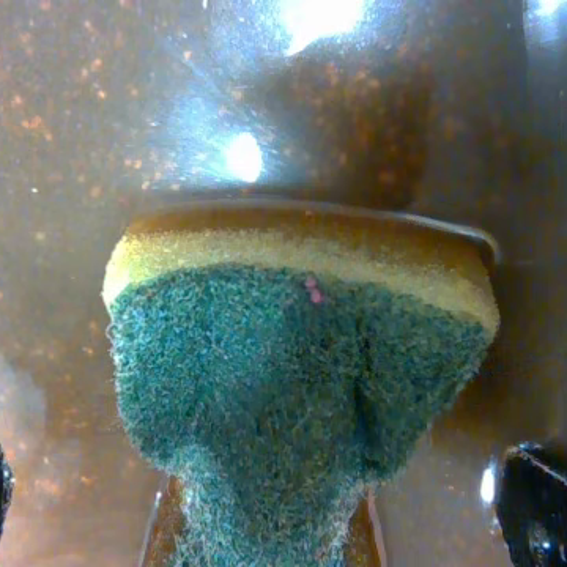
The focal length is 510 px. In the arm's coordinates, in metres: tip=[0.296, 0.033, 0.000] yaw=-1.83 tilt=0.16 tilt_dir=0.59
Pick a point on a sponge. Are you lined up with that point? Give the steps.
Sponge: pixel (301, 363)
Going straight down, the gripper lands at: (249, 469)
Offset right in the image ≈ 0.008 m
Offset up in the image ≈ 0.028 m
Image right, in the arm's axes = (cos(yaw), sin(yaw)) = (cos(-1.83), sin(-1.83)) = (-0.256, -0.967)
Image up, in the arm's axes = (-sin(yaw), cos(yaw)) = (0.967, -0.256)
Move = offset right × image right + offset up × image up = 0.008 × (-0.256, -0.967) + 0.028 × (0.967, -0.256) = (0.025, -0.015) m
Goal = tip + move = (0.296, 0.033) + (0.025, -0.015) = (0.321, 0.018) m
Distance to move = √(0.025² + (-0.015)²) = 0.029 m
Lined up (within 0.02 m)? 0.029 ≥ 0.02, so no
